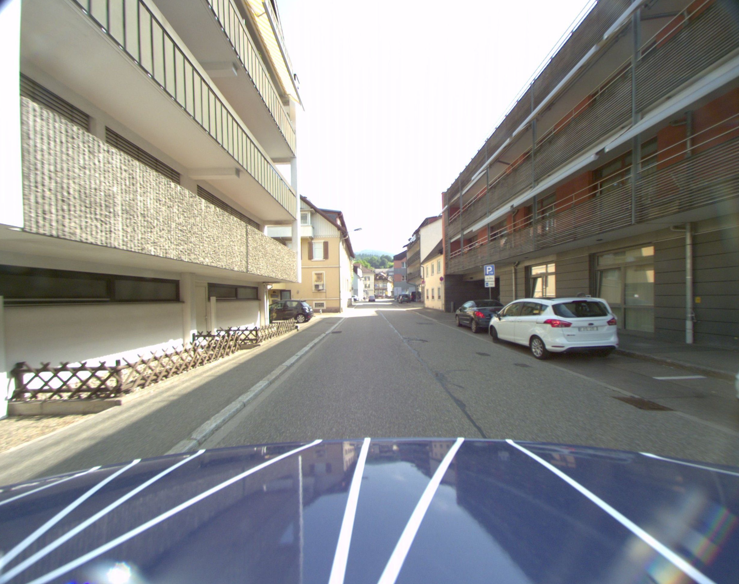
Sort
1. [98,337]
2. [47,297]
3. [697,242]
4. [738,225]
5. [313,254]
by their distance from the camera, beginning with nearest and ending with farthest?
[47,297] → [98,337] → [738,225] → [697,242] → [313,254]

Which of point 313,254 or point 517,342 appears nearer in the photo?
point 517,342

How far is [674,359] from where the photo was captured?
6.51 meters

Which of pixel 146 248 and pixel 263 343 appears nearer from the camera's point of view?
pixel 146 248

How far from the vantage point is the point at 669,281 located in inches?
314

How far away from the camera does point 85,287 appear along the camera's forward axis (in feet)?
16.2

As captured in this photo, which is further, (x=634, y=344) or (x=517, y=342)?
(x=634, y=344)

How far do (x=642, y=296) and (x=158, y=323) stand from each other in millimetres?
14458

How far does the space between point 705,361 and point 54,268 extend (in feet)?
42.7

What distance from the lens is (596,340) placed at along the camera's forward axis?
6.28 m

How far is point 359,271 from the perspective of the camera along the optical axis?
76432mm

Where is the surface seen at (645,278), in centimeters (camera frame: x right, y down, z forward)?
(913, -43, 919)

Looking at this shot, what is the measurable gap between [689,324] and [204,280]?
13.6m

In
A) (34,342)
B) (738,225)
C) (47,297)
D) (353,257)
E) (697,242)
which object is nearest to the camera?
(34,342)

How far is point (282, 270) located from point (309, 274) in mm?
17167

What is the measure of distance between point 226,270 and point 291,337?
5.43m

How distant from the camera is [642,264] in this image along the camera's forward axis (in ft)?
30.5

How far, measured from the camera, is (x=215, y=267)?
598 centimetres

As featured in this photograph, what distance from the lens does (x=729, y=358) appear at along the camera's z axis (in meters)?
6.40

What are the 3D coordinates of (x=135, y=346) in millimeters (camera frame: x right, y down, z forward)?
(-5031, 1186, 5859)

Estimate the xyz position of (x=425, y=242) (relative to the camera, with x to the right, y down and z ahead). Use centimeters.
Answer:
(786, -686, 3905)

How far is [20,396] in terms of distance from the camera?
373cm

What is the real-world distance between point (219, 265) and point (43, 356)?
9.77ft
